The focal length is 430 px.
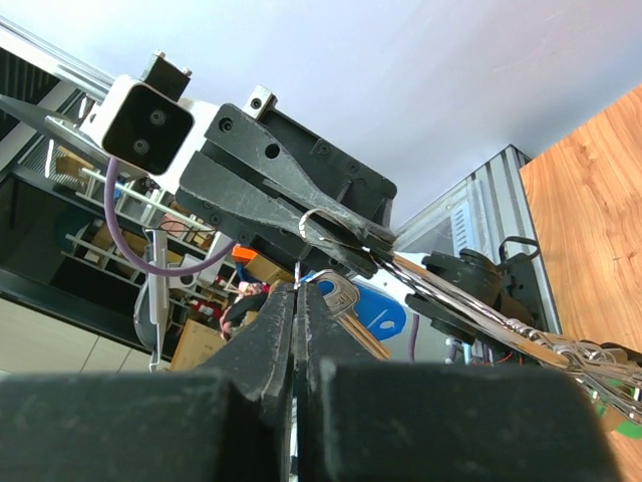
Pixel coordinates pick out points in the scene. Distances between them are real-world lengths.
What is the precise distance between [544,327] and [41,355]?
13.829 ft

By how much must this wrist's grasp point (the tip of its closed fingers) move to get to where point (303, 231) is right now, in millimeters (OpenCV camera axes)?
(7, -21, 22)

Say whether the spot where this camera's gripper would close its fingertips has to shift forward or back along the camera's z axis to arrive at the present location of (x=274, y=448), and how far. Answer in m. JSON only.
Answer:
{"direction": "back", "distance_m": 0.092}

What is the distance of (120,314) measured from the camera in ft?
12.978

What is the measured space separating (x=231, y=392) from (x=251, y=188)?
173 mm

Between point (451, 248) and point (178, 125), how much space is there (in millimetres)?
550

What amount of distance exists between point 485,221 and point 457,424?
670 millimetres

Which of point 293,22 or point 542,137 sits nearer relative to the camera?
point 293,22

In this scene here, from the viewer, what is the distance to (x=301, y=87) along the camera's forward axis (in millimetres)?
661

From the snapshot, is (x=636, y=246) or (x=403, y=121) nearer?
(x=636, y=246)

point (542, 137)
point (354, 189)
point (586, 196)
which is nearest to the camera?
point (354, 189)

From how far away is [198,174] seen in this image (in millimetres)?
217

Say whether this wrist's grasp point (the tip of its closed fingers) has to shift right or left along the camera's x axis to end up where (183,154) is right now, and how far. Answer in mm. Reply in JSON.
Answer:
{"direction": "left", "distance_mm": 64}

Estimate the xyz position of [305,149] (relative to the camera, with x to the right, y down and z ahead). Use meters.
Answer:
(-0.009, -0.049, 0.230)

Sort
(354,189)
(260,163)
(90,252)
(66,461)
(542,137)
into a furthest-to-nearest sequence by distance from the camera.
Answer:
(90,252) > (542,137) > (354,189) > (260,163) > (66,461)

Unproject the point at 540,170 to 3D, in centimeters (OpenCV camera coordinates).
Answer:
(30.3, -9.8, 61.1)

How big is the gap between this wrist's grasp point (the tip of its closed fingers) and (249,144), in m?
0.090

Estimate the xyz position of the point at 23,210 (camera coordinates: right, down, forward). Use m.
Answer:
(-2.772, -0.286, 3.825)

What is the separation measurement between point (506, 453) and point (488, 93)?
679 millimetres

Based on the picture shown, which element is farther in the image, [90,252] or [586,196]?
[90,252]

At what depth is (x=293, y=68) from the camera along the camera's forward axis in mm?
639

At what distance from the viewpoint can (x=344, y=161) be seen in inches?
9.02

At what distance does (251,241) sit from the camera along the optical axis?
23.3cm

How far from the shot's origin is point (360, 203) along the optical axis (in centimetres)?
22.2

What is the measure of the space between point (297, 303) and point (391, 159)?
2.155 ft

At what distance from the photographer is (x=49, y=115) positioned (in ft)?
2.015

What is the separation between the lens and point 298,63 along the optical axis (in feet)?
2.069
